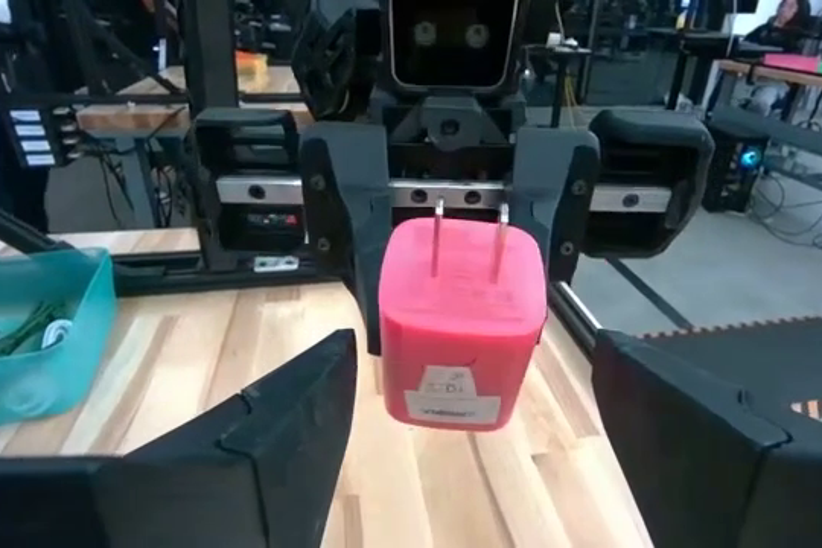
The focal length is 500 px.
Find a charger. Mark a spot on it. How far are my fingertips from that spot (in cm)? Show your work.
Where the fingertips would meet: pixel (485, 354), depth ≈ 10.9 cm
Charger: pixel (458, 321), depth ≈ 9.5 cm
Ahead = object depth − fingertip depth = 9.5 − 10.9 = -1.4 cm
Right of the fingertips ≈ -0.6 cm
Down from the fingertips ≈ -0.9 cm
Straight-line distance = √(ahead² + right² + down²) = √((-1.4)² + (-0.6)² + (-0.9)²) = 1.8 cm
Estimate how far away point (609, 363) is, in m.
0.099
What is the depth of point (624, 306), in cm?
213.3
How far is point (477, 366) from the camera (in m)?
0.100
